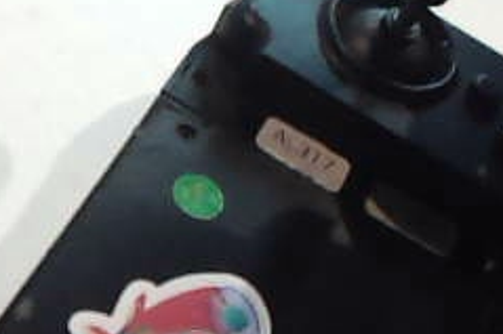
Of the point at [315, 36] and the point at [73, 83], the point at [73, 83] is lower.
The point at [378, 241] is 1.2 inches above the table.
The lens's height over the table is 6.4 inches.
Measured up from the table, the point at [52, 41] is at 0.0 inches.
